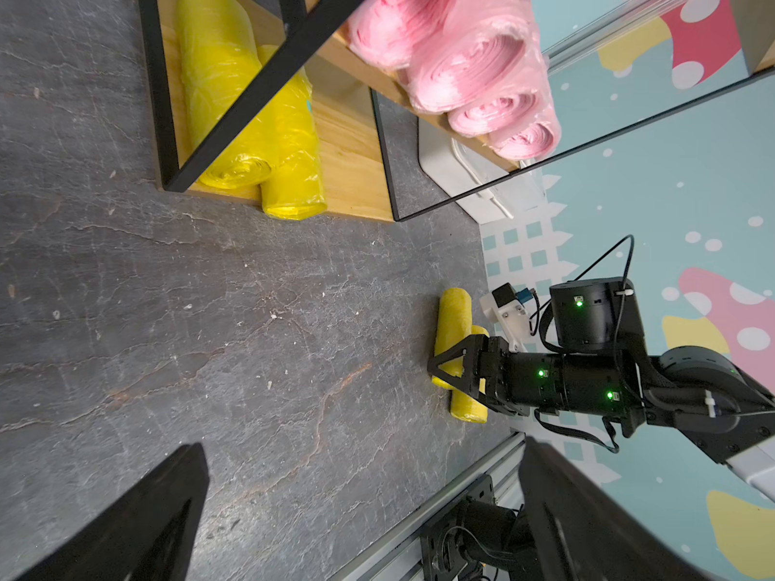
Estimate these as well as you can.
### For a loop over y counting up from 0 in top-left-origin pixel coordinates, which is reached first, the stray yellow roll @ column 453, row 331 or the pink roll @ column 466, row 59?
the pink roll

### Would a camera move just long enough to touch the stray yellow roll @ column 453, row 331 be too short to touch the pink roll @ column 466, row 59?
no

